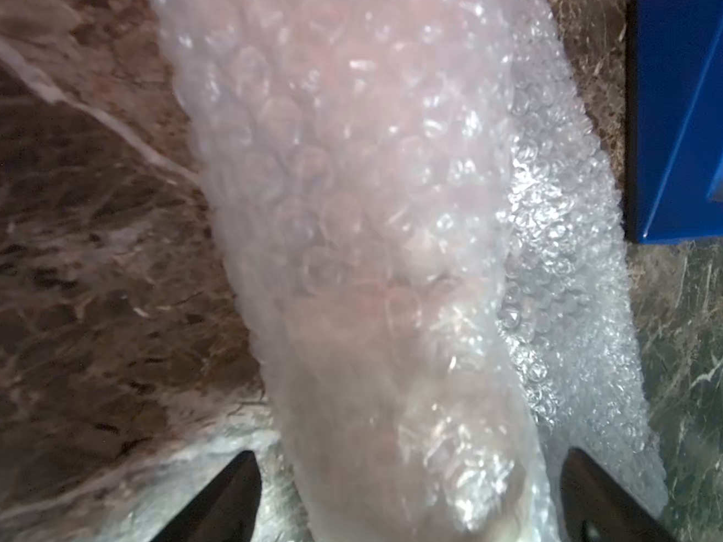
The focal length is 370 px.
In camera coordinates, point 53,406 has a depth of 4.0 in.
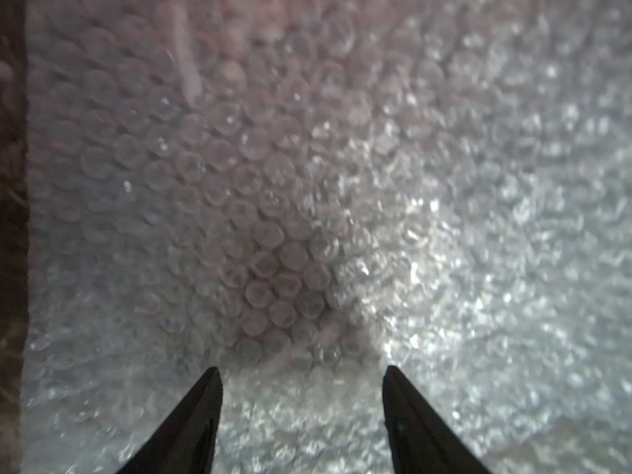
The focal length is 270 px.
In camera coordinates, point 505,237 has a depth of 4.0 in.
